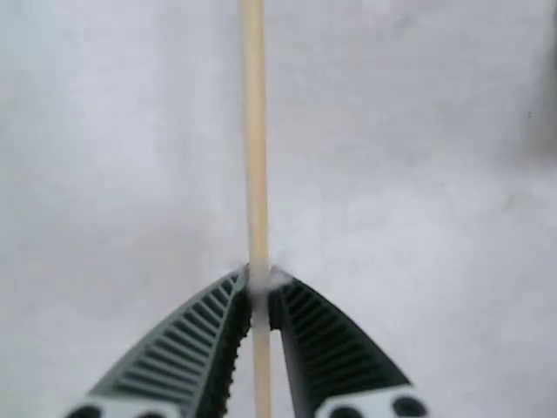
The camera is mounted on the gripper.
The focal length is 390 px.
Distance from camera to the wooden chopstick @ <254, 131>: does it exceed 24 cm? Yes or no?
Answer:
No.
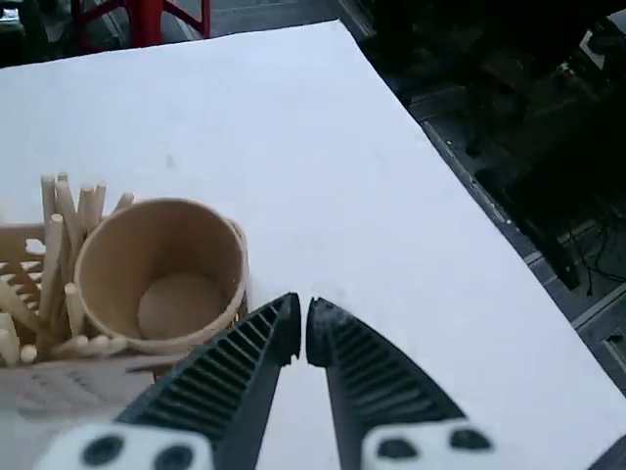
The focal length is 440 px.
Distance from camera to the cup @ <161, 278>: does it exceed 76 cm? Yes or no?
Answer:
No.
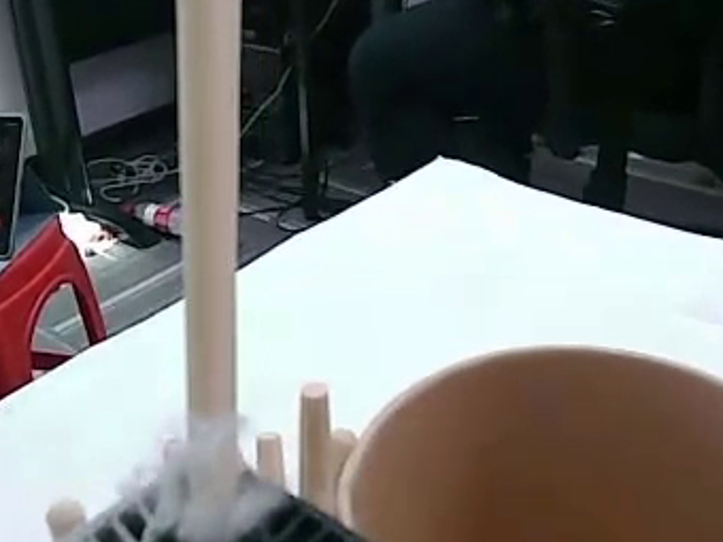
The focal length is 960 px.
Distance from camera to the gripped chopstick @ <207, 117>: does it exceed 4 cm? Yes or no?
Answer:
Yes.
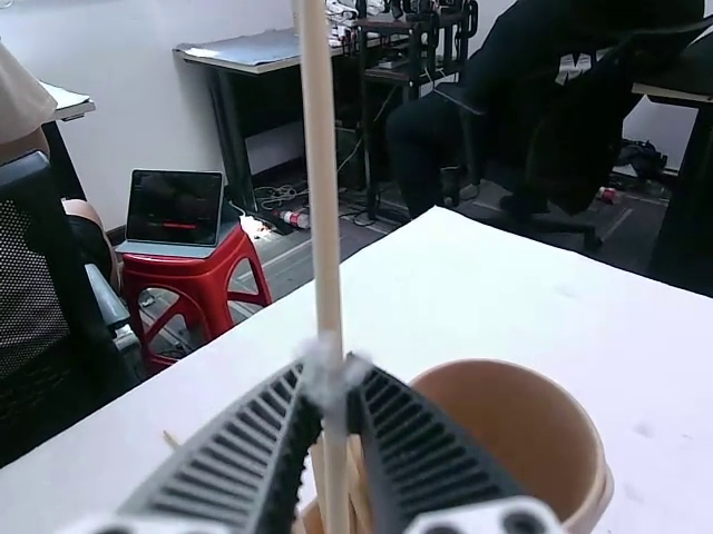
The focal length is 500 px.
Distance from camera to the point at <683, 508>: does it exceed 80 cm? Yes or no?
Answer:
No.
